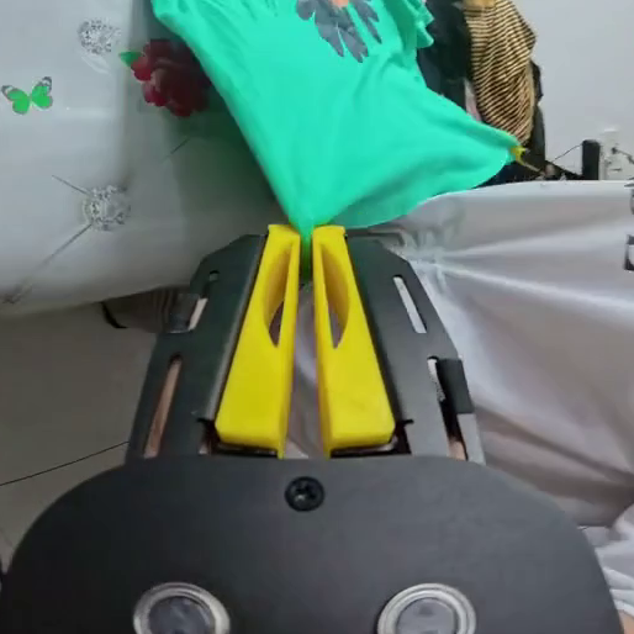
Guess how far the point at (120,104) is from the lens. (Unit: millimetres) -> Maybe 205 millimetres.
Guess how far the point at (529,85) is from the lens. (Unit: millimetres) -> Maybe 810 millimetres.
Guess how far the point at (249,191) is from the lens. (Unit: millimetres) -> Maybe 311 millimetres.
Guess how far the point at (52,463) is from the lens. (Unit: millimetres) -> Maybe 834 millimetres.
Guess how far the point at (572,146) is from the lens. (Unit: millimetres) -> Maybe 1575 millimetres.
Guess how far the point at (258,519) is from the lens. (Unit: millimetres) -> Maybe 53 millimetres.
